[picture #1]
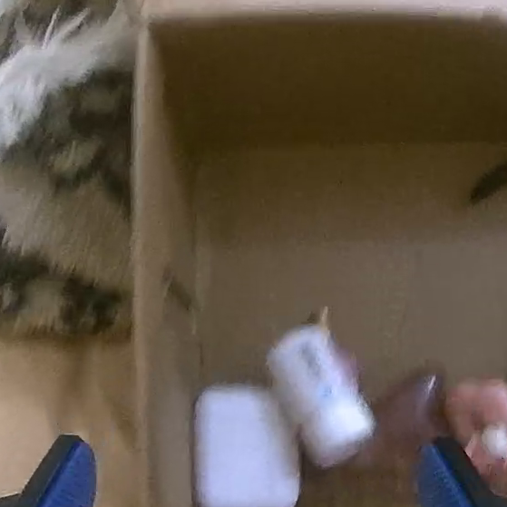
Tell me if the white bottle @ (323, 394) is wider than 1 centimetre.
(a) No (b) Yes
(b) Yes
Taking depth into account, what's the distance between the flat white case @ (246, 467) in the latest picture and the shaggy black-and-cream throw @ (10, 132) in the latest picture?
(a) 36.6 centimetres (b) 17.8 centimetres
(b) 17.8 centimetres
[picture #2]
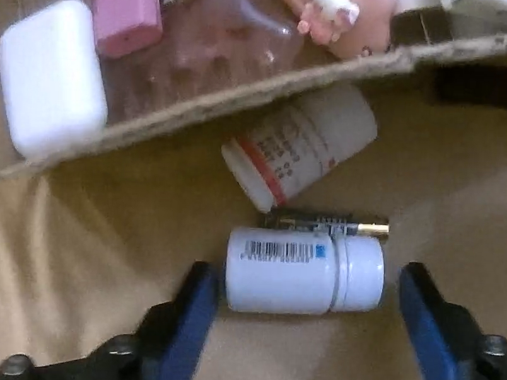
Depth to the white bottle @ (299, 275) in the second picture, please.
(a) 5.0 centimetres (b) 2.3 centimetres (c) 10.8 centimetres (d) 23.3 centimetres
(c) 10.8 centimetres
